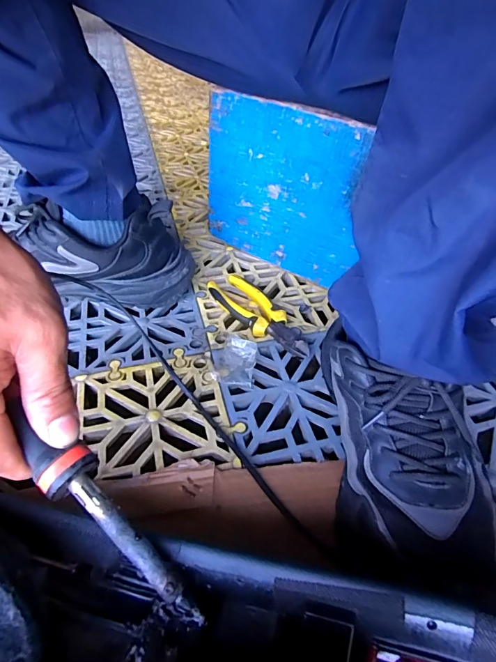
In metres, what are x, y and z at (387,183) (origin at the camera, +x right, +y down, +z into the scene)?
(0.072, -0.076, 0.207)

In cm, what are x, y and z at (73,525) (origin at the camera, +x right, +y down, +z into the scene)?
(-10.0, 11.1, 22.8)

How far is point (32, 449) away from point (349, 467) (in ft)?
0.674

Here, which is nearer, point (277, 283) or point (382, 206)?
point (382, 206)

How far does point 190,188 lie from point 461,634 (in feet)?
2.319

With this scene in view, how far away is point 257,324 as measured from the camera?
0.437 metres

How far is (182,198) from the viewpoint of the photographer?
27.60 inches

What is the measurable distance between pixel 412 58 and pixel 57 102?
1.084 ft

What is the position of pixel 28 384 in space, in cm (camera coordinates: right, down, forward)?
(-10.8, 2.6, 19.6)

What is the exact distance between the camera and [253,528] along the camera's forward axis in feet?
0.958

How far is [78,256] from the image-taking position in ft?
1.363

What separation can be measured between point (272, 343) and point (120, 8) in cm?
33.9

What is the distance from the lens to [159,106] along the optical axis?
3.884 feet

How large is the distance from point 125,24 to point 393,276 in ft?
1.120

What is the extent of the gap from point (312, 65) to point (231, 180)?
20.9 centimetres

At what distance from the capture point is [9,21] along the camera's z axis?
1.072 feet

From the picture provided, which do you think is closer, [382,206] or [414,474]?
[382,206]

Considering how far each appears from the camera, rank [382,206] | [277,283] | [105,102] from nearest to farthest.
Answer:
[382,206]
[105,102]
[277,283]

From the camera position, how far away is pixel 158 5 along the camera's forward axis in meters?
0.341

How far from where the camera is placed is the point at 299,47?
1.038 ft

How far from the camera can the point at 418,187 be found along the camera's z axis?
7.18 inches

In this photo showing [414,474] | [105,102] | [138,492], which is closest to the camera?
[414,474]
